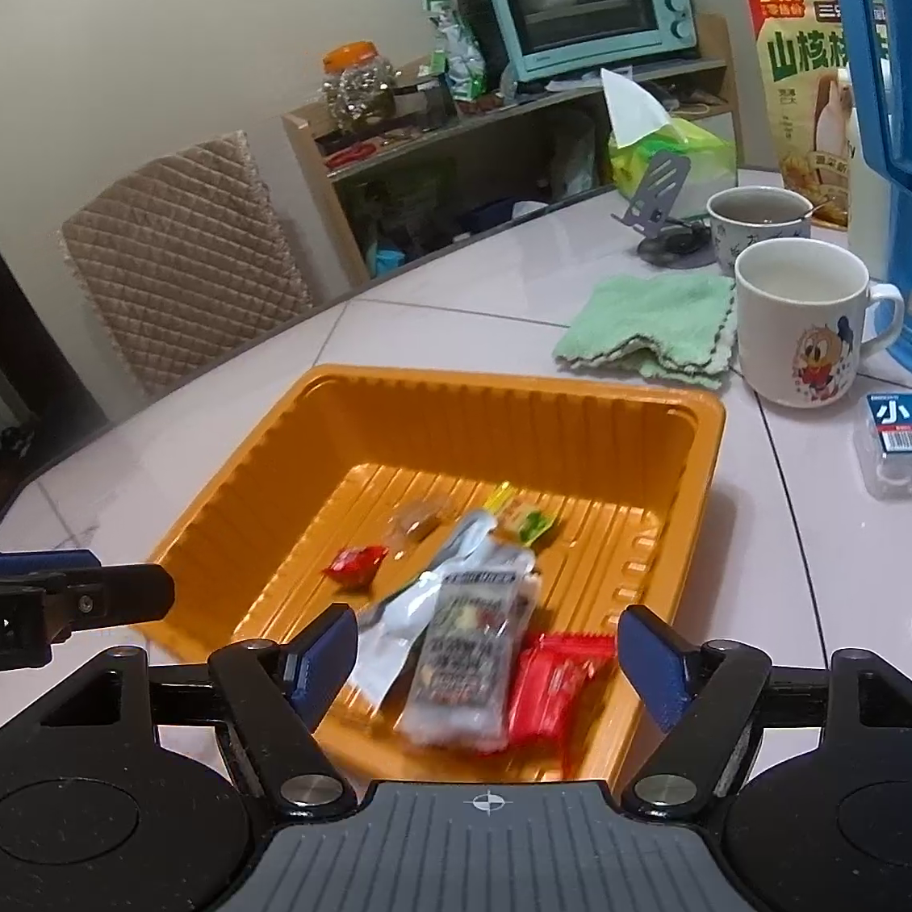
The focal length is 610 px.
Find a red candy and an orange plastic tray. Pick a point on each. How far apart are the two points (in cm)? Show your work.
Red candy: at (354, 563), depth ≈ 32.6 cm
Orange plastic tray: at (425, 398), depth ≈ 35.3 cm
Offset in the image plane ≈ 10.1 cm
Depth offset = 35.3 - 32.6 = 2.7 cm
Distance = √(offset in the image plane² + depth offset²) = √(10.1² + 2.7²) = 10.5 cm
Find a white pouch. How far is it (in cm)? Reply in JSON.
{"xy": [409, 608], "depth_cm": 28.8}
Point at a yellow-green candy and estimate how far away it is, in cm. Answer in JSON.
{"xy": [526, 519], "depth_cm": 32.4}
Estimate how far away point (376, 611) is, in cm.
29.3
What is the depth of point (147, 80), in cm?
93.9
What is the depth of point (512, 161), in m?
1.34
